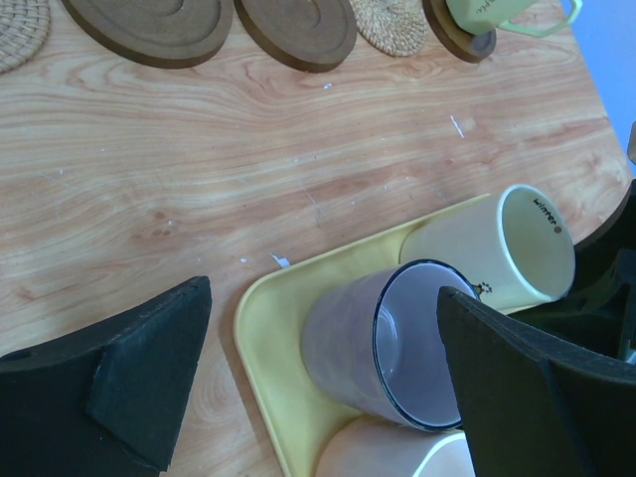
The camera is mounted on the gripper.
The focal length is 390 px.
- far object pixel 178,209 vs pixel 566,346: Pixel 178,209
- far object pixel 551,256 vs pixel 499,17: Pixel 499,17
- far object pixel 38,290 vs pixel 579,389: Pixel 38,290
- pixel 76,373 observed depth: 2.8 inches
